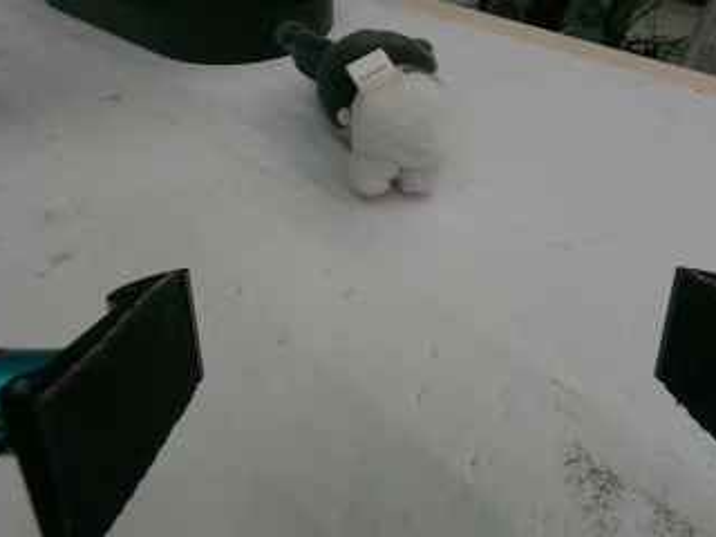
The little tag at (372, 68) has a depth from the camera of 20.7 centimetres.
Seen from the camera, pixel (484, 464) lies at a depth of 15.1 centimetres.
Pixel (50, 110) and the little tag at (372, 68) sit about 21.8 centimetres from each other.
